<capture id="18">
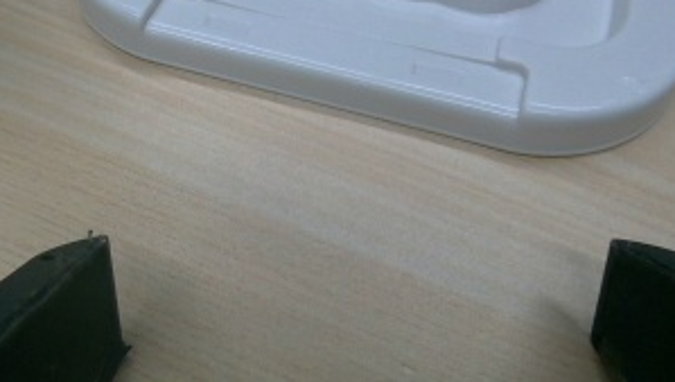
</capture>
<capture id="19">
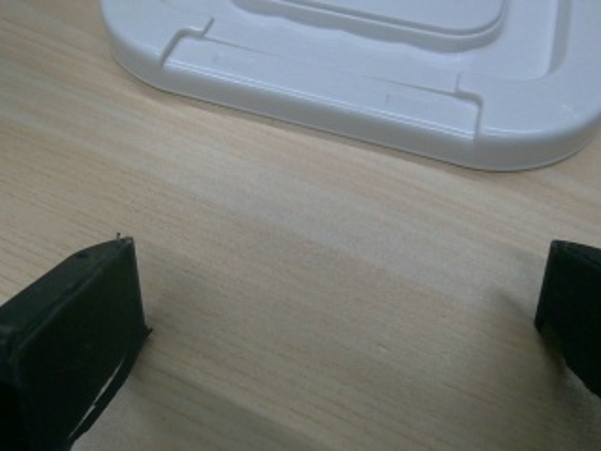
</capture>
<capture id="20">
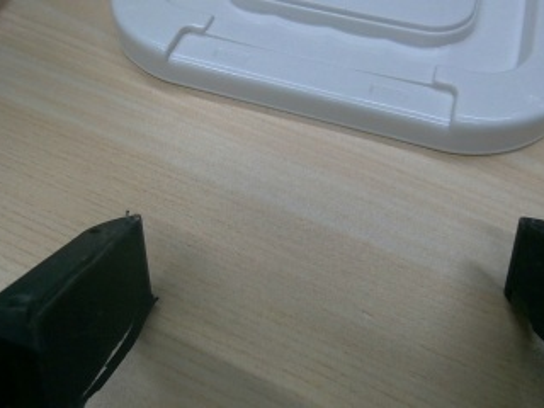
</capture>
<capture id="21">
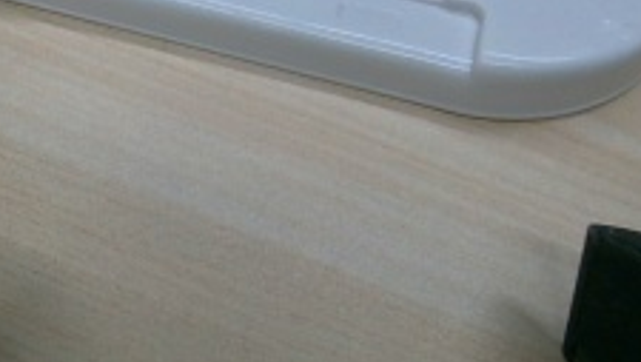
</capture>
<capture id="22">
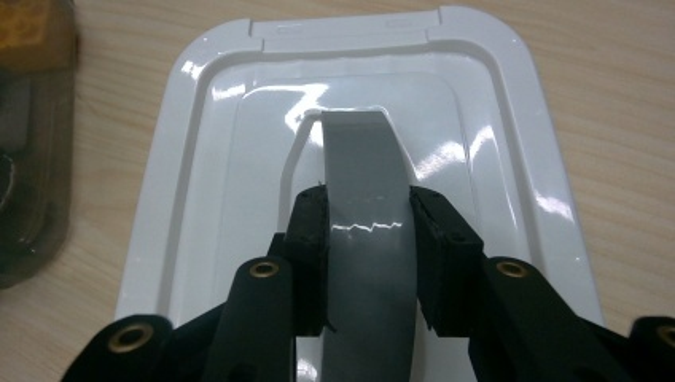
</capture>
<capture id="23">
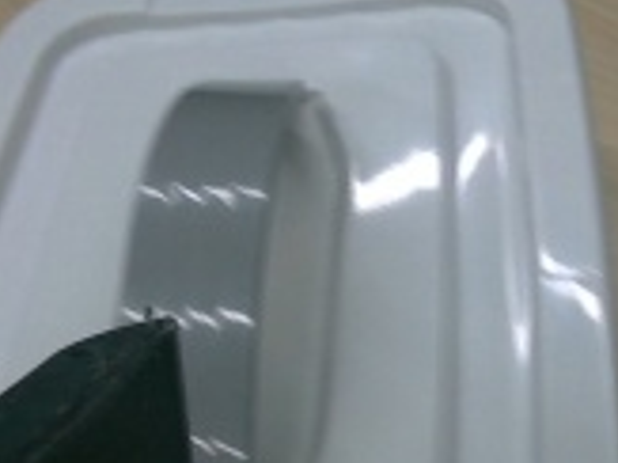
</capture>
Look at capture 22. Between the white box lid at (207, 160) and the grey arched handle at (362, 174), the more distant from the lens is the white box lid.
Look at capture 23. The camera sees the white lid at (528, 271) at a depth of 18.4 centimetres.
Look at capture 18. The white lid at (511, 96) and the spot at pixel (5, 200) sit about 11.8 centimetres from each other.
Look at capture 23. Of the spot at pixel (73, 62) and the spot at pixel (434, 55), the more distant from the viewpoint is the spot at pixel (73, 62).
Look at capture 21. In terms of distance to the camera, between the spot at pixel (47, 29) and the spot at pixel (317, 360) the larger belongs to the spot at pixel (47, 29).
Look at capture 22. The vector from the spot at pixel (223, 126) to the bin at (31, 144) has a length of 10.2 centimetres.
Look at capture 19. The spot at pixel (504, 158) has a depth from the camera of 11.1 centimetres.
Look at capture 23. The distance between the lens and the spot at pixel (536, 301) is 17.5 centimetres.
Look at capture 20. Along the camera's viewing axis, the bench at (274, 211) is 10.8 centimetres out.
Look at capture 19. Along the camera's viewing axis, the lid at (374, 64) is 12.7 centimetres out.
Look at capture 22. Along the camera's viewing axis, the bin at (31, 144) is 18.1 centimetres out.
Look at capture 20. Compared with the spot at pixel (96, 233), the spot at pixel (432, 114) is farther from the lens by 3.4 centimetres.
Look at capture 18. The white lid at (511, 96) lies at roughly 11.5 centimetres from the camera.
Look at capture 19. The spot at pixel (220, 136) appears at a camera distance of 12.3 centimetres.
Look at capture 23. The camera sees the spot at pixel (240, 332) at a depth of 17.1 centimetres.
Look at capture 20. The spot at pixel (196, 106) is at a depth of 12.8 centimetres.
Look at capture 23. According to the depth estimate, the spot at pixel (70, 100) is 26.7 centimetres from the camera.
